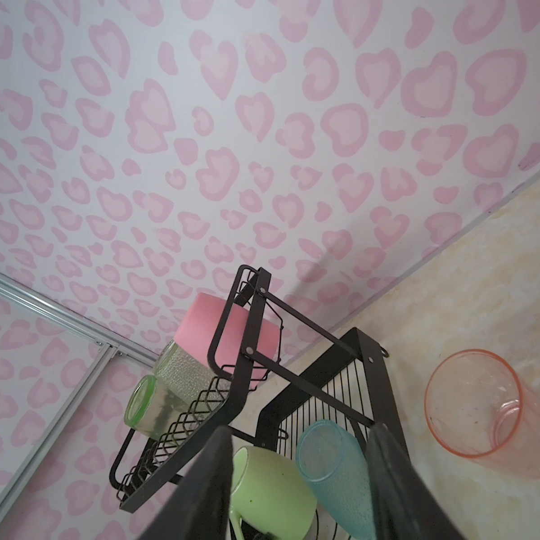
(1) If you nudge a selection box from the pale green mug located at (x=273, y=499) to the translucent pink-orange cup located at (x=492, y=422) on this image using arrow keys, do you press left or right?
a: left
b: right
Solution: b
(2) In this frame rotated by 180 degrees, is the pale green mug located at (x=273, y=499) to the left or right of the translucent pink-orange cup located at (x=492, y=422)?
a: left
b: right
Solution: b
